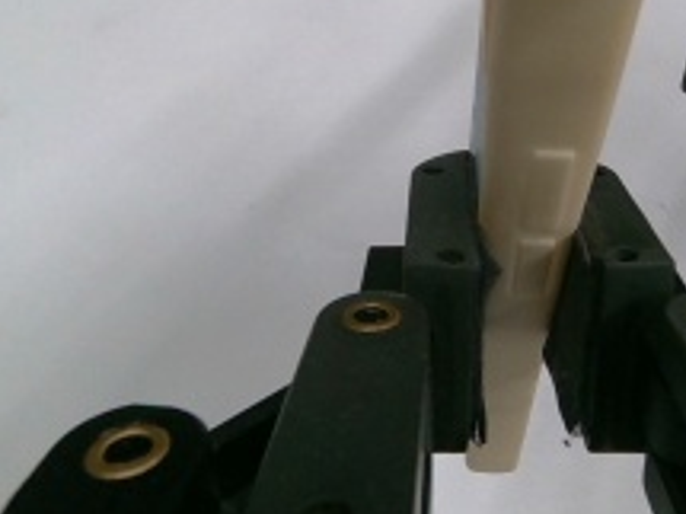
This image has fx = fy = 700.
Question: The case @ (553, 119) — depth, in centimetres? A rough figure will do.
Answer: 7

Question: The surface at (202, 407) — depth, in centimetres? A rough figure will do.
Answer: 23

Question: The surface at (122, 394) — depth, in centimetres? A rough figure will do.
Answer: 23

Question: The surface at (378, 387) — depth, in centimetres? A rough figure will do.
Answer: 7

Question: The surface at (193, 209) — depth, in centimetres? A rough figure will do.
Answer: 27

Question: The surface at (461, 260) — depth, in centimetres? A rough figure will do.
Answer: 9

